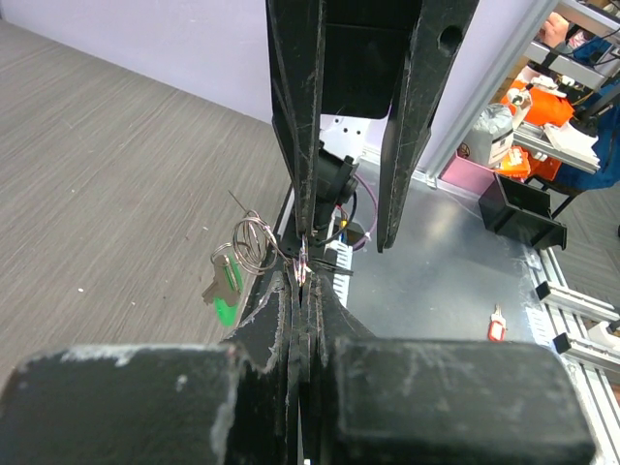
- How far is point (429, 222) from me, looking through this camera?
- about 0.764 meters
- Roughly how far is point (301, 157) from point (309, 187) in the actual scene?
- about 0.012 meters
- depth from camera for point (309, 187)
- about 0.149 meters
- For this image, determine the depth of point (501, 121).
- about 0.805 meters
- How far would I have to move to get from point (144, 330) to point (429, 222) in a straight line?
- about 0.558 meters
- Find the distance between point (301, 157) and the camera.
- about 0.146 meters
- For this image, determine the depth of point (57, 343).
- about 0.399 meters
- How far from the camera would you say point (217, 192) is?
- about 0.631 meters
